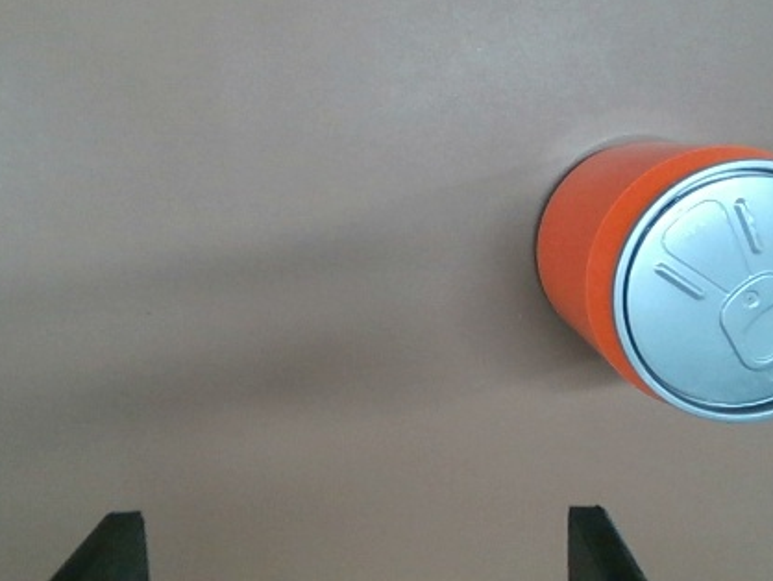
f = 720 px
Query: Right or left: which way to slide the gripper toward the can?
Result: Right
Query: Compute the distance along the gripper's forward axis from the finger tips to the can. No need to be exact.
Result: 273 millimetres
